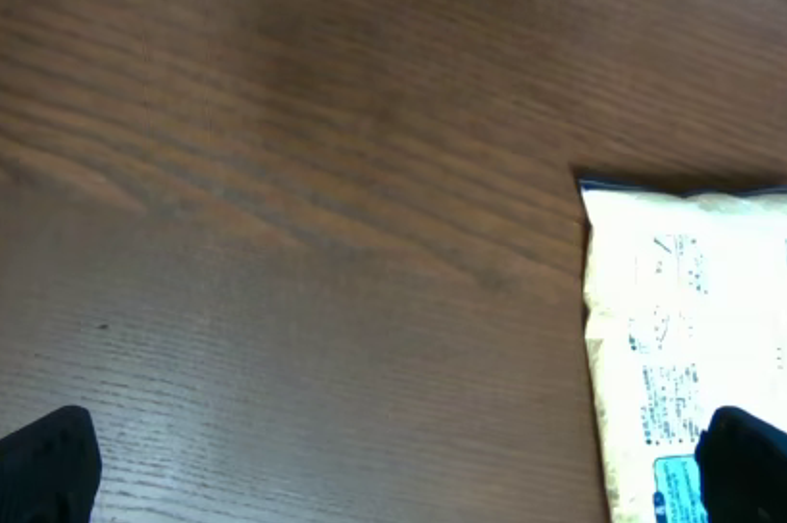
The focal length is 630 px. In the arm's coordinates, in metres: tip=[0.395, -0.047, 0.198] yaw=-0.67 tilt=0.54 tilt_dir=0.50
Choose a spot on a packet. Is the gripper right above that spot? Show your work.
Packet: at (716, 331)
Spot straight below the gripper: (294, 311)
Error right in the picture: about 0.198 m
Error up in the picture: about -0.009 m
Picture right, in the arm's axes = (cos(yaw), sin(yaw)) = (cos(-0.67), sin(-0.67)) = (0.784, -0.621)
Picture up, in the arm's axes = (-sin(yaw), cos(yaw)) = (0.621, 0.784)
Move = error right * picture right + error up * picture up = 0.198 * (0.784, -0.621) + (-0.009) * (0.621, 0.784) = (0.150, -0.130) m
New position = tip + move = (0.395, -0.047) + (0.150, -0.130) = (0.545, -0.177) m
Distance to move = sqrt(0.150^2 + (-0.130)^2) = 0.198 m
Lined up (within 0.02 m)? 0.198 >= 0.02, so no
